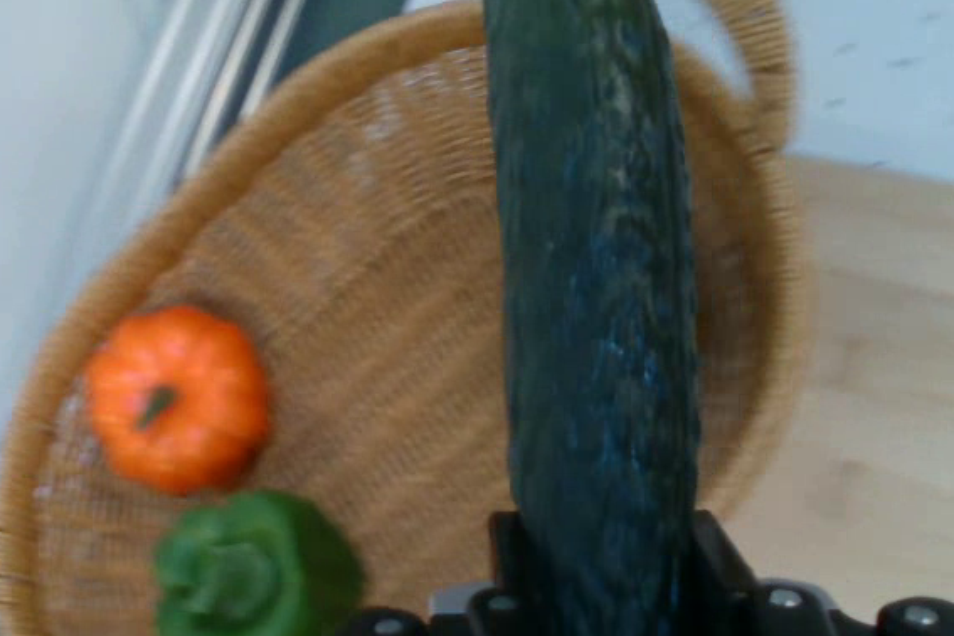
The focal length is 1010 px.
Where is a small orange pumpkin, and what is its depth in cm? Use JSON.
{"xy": [182, 401], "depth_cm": 43.0}
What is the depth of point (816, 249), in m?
0.409
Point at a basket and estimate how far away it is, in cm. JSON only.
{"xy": [381, 259], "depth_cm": 47.5}
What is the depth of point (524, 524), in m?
0.169
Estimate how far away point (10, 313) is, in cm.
57.7
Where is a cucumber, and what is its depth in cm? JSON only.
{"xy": [593, 308], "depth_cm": 15.7}
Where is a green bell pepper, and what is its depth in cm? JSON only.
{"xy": [248, 583], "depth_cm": 38.2}
